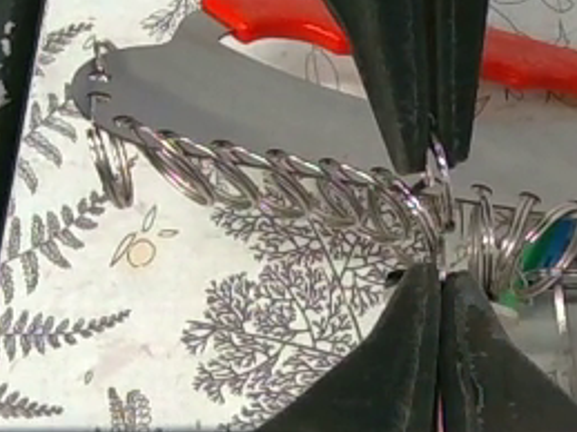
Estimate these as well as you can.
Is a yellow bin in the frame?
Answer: No
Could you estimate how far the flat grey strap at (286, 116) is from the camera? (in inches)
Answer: Looks like 7.0 inches.
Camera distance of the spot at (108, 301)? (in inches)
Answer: 9.3 inches, roughly.
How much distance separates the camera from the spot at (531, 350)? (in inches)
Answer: Roughly 8.2 inches from the viewpoint.
